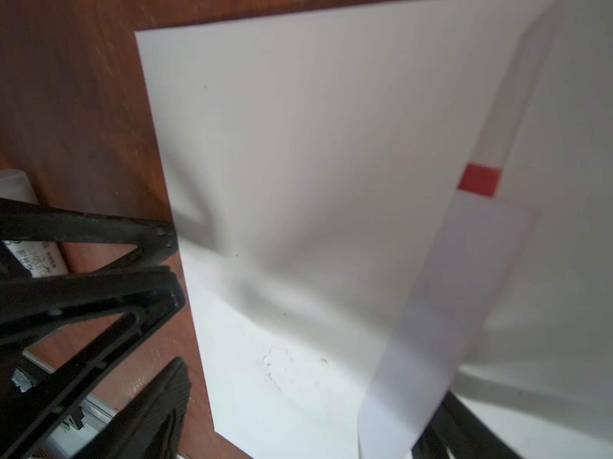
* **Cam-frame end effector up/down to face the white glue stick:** up
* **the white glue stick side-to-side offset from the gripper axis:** left 6.0 inches
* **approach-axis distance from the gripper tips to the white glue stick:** 2.9 inches
